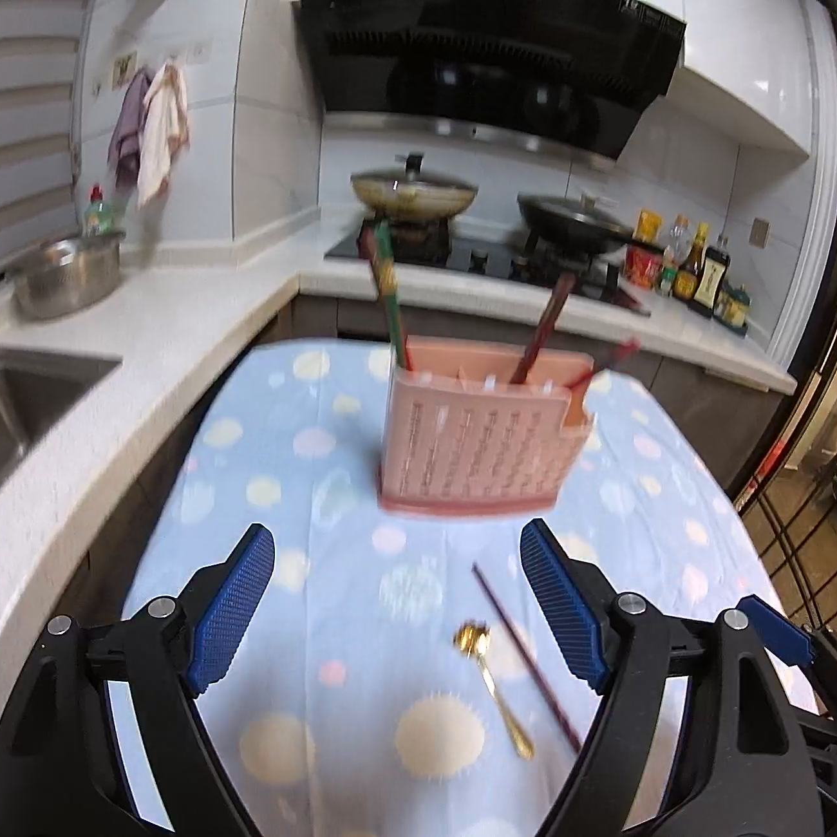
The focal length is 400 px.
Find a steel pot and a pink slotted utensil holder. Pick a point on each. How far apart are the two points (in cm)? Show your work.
Steel pot: pixel (405, 193), depth ≈ 76.6 cm
Pink slotted utensil holder: pixel (470, 443), depth ≈ 30.9 cm
Offset in the image plane ≈ 51.1 cm
Depth offset = 76.6 - 30.9 = 45.7 cm
Straight-line distance = sqrt(offset in the image plane^2 + depth offset^2) = sqrt(51.1^2 + 45.7^2) = 68.6 cm
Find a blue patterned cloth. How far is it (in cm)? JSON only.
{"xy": [348, 719], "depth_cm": 20.8}
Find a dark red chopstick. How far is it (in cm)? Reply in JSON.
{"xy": [502, 614], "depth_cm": 28.3}
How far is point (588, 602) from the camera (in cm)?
7.2
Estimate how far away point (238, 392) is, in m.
0.480
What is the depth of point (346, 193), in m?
1.128
